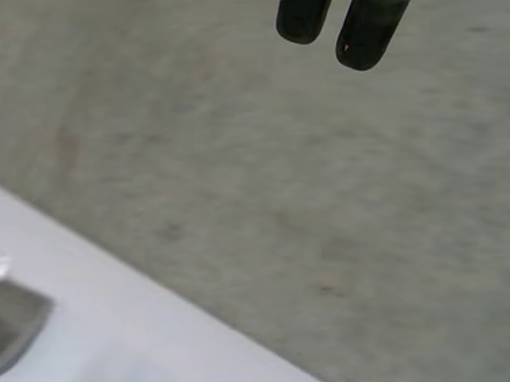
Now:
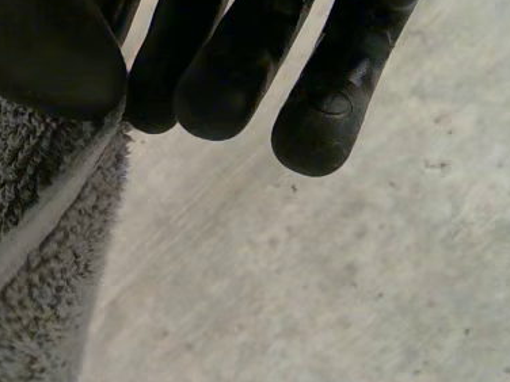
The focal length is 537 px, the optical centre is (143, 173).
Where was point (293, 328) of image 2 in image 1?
[253, 76]
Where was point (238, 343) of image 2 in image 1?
[202, 114]
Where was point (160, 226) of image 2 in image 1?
[80, 27]
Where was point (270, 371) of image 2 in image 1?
[244, 129]
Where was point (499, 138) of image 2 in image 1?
out of view
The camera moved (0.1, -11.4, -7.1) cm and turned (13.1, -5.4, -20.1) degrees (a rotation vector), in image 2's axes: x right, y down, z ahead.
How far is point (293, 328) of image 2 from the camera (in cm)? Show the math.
Match in image 1: (253, 76)
Lens distortion: small
Without the rotation = (253, 76) rotated by (-13.1, 5.4, 20.1) degrees = (311, 250)
Disparity in y = 250 - 328 = -78 px
Pixels from centre = 250 - 173 = 77 px
Depth = (focal length * move down - pixels from centre * move ahead) / disparity = (537 * (-11.4) - 77 * (-7.1)) / (-78) = (-6121.8 - (-546.7)) / (-78) = -5575.1 / (-78) = 71.5 cm
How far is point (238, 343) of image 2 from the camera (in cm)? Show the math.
Match in image 1: (202, 114)
Lens distortion: small
Without the rotation = (202, 114) rotated by (-13.1, 5.4, 20.1) degrees = (249, 268)
Disparity in y = 268 - 343 = -75 px
Pixels from centre = 268 - 173 = 95 px
Depth = (focal length * move down - pixels from centre * move ahead) / disparity = (537 * (-11.4) - 95 * (-7.1)) / (-75) = (-6121.8 - (-674.5)) / (-75) = -5447.3 / (-75) = 72.6 cm
